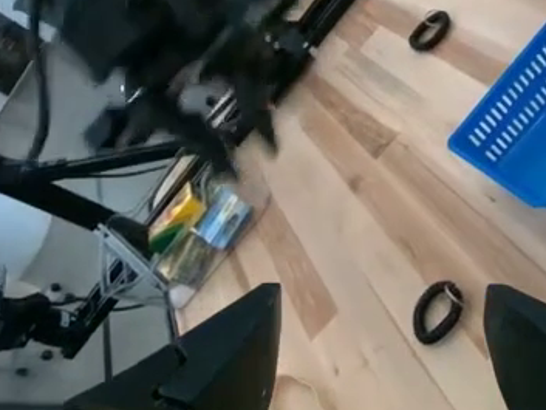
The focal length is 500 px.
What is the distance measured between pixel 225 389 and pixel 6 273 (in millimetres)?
4127

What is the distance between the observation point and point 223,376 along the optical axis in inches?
2.72

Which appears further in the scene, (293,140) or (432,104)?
(293,140)

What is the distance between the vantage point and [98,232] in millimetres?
826

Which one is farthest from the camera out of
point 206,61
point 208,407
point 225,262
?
point 225,262

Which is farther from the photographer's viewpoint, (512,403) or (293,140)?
(293,140)

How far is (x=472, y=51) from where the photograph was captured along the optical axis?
1.698ft

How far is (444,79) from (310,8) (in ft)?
1.17

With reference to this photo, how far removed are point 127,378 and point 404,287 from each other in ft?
1.35

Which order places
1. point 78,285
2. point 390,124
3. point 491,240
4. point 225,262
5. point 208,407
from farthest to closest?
point 78,285 → point 225,262 → point 390,124 → point 491,240 → point 208,407

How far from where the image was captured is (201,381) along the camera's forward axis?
0.06 m

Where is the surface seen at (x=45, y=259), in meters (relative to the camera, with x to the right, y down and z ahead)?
(-1.614, 0.392, 3.813)

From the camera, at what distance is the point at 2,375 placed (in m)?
3.49

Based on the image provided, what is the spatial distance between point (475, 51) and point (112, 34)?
1.236 ft

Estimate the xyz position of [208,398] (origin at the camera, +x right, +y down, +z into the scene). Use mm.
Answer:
(-8, 25, 64)

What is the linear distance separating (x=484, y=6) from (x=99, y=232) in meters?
0.64

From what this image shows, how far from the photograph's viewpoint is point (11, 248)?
3766 millimetres

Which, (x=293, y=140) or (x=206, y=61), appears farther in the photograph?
(x=293, y=140)

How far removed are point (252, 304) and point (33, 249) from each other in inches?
162.16

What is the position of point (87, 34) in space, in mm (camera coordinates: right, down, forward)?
(-105, -97, 304)

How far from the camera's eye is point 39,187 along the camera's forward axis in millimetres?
771

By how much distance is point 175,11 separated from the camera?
327mm

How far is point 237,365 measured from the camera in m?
0.07
